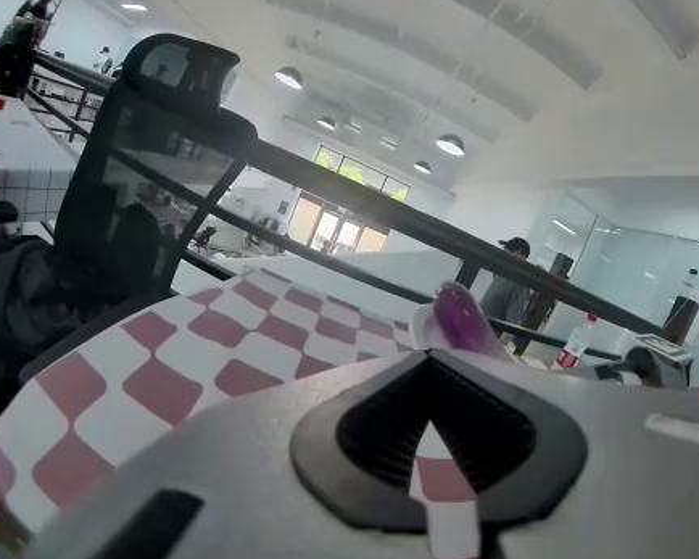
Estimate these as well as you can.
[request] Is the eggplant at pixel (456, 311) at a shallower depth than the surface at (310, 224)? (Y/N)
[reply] Y
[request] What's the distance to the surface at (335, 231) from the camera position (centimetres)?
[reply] 603.4 centimetres
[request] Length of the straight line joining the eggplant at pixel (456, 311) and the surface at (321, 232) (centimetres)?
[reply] 608.1 centimetres
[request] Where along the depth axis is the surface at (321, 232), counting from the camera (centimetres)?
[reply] 612.2 centimetres
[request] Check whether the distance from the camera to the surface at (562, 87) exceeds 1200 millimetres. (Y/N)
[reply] Y
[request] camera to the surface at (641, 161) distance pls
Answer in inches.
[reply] 39.0 inches
